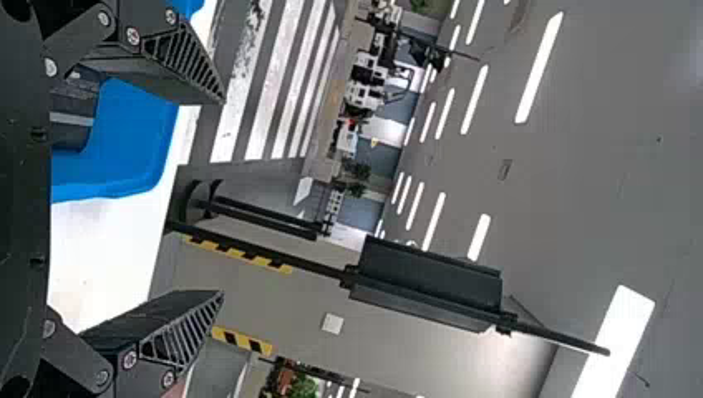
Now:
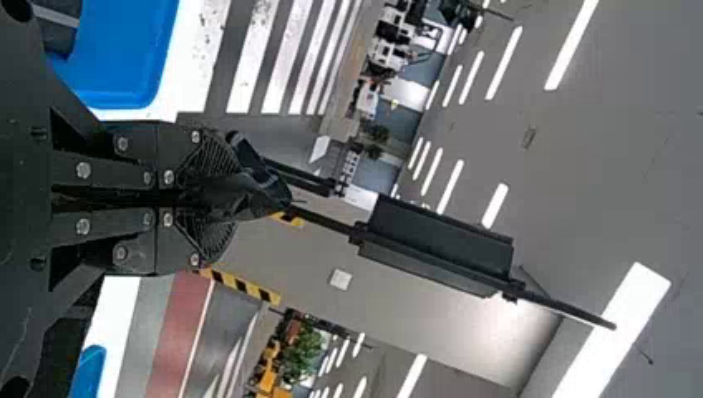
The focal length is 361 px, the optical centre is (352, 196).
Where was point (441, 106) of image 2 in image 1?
[419, 142]
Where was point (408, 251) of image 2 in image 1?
[399, 291]
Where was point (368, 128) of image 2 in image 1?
[350, 166]
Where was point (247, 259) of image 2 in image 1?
[237, 310]
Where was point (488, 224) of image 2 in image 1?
[474, 256]
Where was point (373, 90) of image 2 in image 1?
[352, 130]
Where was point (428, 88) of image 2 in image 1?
[405, 125]
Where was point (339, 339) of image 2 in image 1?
[333, 385]
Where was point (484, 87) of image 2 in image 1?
[458, 122]
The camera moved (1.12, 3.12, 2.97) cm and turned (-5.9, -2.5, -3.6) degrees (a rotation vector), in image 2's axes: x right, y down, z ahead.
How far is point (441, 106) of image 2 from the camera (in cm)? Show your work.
In image 1: (419, 142)
Lens distortion: small
With the camera's turn undone = (419, 142) rotated by (5.9, 2.5, 3.6) degrees = (442, 108)
Parallax in y = 108 − 106 = 2 px, too small to triangulate
Estimated depth ≈ 852.4 cm
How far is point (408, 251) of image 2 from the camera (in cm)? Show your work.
In image 1: (399, 291)
Lens distortion: small
With the camera's turn undone = (399, 291) rotated by (5.9, 2.5, 3.6) degrees = (409, 256)
Parallax in y = 256 − 251 = 5 px, too small to triangulate
Estimated depth ≈ 162.3 cm
